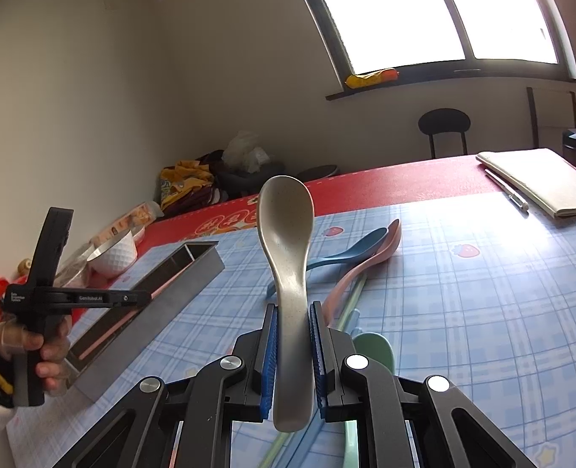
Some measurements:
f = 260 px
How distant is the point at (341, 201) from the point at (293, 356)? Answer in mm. around 366 millimeters
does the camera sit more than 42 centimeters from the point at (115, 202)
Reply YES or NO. YES
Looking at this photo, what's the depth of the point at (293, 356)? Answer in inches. around 4.0 inches
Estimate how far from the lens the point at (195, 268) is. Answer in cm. around 32.8 centimeters
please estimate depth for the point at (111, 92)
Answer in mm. around 875 millimeters
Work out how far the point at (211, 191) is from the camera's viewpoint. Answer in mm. around 1030 millimeters
